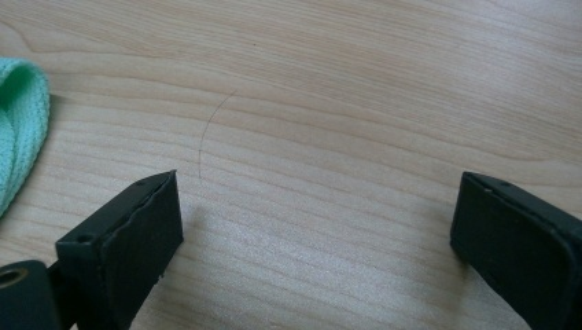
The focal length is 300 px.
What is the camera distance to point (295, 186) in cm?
10.5

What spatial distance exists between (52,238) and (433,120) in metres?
0.14

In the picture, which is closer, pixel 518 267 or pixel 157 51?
pixel 518 267

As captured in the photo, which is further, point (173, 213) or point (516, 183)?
point (516, 183)

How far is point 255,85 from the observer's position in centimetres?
12.7

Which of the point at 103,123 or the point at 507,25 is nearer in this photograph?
the point at 103,123

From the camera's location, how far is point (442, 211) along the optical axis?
0.10 meters

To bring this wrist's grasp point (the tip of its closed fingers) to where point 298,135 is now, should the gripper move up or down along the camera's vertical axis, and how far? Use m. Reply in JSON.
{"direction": "up", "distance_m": 0.018}

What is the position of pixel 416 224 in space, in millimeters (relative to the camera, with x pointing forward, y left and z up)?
(99, -42, -20)

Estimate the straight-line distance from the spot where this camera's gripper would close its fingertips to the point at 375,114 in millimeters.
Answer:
37

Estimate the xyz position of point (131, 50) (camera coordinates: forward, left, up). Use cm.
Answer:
(13.7, 7.4, 5.3)

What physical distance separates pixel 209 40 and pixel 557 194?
0.503ft

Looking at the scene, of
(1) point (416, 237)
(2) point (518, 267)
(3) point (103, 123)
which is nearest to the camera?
(2) point (518, 267)

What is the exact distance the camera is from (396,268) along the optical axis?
92mm

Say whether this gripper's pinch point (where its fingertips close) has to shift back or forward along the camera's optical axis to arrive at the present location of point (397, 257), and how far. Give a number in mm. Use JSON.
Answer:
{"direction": "back", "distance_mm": 18}

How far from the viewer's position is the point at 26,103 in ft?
0.37

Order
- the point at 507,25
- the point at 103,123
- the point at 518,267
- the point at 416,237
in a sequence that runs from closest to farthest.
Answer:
the point at 518,267 < the point at 416,237 < the point at 103,123 < the point at 507,25

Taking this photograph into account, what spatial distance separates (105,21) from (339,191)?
5.61 inches

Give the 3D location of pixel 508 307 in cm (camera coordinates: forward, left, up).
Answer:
(8.8, -6.5, -4.2)

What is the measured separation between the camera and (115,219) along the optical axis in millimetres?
60

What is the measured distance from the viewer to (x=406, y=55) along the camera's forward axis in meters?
0.14

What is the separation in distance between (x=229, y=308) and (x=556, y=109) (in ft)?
0.48

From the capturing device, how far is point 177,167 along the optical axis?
0.11 meters

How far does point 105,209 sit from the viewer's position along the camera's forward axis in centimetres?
6.3

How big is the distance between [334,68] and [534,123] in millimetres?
83

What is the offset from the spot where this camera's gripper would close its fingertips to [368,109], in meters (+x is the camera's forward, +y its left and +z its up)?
(0.008, -0.023, 0.029)

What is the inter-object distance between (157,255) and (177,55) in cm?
9.7
